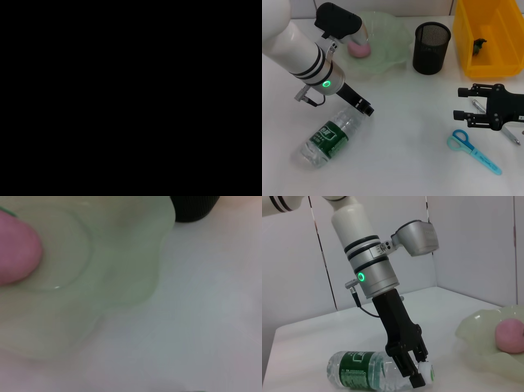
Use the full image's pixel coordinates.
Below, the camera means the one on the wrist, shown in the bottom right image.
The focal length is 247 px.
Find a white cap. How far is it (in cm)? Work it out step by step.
Pixel: (426, 371)
Edge pixels: (424, 362), (427, 383)
Size in the image = √((427 − 424)² + (383 − 362)²) = 21 px
Physical size ≈ 3.2 cm
Distance from the camera = focal length × physical size / size in the image = 247 × 3.2 / 21 = 37.6 cm
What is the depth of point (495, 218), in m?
0.620
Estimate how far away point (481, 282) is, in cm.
74.0
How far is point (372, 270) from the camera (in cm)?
33.9
